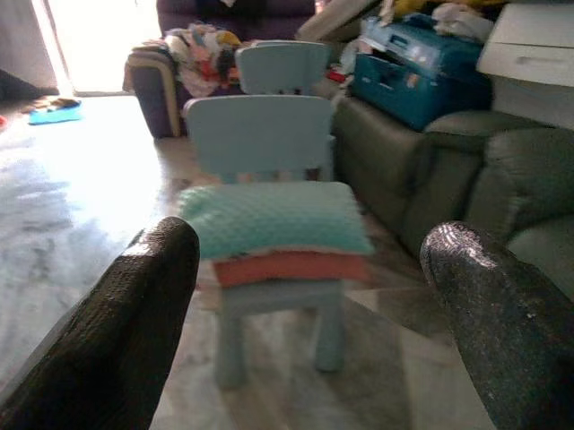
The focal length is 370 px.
From this vantage point, how far off is the teal pillow at (270,219), in m?

0.799

Would you say point (310,287) sits under 2 meters away from the camera? Answer yes or no.

Yes

So how far away from us is point (473,150) in this picture, in m?

1.007

How far away does point (193,344) sit from the point where this was shot, in m?

1.053

